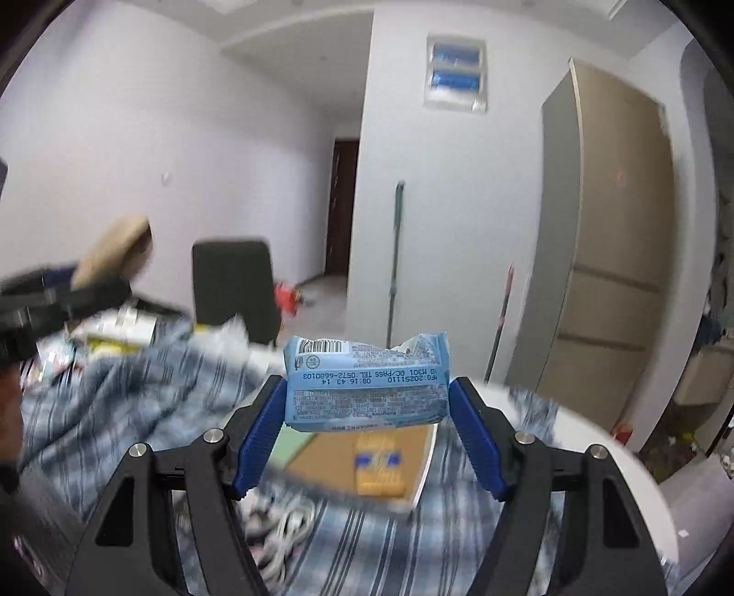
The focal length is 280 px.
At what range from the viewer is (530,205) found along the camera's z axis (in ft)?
3.776

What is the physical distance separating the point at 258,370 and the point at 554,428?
1.760ft

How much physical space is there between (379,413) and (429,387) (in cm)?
2.3

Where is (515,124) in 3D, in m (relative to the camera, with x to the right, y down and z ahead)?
(0.755, -0.914, 1.045)

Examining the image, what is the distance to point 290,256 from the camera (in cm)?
330.9

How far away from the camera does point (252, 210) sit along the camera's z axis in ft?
7.956

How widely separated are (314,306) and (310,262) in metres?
1.041

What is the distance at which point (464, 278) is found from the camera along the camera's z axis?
4.413 feet

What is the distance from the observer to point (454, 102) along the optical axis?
109.8 cm

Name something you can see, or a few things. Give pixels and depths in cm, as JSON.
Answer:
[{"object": "light blue tissue pack", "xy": [367, 383], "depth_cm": 11.0}]

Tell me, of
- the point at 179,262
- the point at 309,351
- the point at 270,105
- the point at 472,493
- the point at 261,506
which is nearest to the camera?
the point at 309,351

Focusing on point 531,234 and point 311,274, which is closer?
point 531,234

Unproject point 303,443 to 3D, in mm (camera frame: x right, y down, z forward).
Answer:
(-80, 177, 328)

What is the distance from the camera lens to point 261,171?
7.847 ft

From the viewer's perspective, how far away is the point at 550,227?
3.264 feet

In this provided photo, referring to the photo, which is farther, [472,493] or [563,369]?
[563,369]

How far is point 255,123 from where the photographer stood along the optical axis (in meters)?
2.079

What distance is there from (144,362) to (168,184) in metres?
1.707
